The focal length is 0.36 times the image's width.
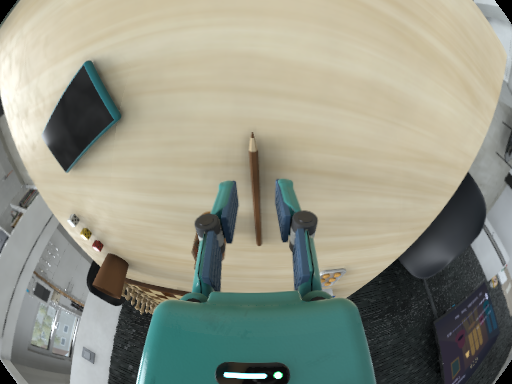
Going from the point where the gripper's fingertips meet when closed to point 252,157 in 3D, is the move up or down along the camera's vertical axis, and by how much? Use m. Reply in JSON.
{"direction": "up", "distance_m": 0.037}

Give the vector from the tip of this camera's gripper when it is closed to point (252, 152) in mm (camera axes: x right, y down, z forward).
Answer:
(-3, -41, 13)

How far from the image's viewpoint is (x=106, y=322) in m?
0.710

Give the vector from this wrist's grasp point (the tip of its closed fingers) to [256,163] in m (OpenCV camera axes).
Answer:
(0.000, -0.033, 0.020)

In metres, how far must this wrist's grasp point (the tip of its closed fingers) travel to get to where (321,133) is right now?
0.081

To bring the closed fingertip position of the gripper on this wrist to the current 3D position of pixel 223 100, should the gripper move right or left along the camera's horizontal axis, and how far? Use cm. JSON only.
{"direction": "left", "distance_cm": 2.5}

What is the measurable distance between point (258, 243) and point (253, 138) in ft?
0.481

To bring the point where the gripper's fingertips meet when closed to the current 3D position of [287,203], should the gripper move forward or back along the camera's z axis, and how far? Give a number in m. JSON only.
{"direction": "back", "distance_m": 0.023}

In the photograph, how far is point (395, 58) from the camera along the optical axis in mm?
92

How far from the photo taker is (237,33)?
0.093 metres

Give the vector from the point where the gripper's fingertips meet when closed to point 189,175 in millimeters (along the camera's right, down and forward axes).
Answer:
(-66, -25, 37)

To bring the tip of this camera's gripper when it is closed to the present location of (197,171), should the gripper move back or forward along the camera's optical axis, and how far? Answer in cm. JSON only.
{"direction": "forward", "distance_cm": 3.4}

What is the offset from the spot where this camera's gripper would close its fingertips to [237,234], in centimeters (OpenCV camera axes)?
(-2.5, 4.7, 10.1)

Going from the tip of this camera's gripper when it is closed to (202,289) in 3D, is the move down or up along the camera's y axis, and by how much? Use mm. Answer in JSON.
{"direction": "down", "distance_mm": 36}

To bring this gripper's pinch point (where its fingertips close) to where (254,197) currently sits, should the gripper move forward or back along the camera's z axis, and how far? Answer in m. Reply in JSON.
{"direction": "forward", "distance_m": 0.047}

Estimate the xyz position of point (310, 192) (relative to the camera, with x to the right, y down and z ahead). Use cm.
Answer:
(5.7, 0.1, 18.9)

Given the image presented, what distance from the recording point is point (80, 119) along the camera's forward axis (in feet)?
0.365

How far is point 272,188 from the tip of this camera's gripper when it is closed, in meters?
0.053
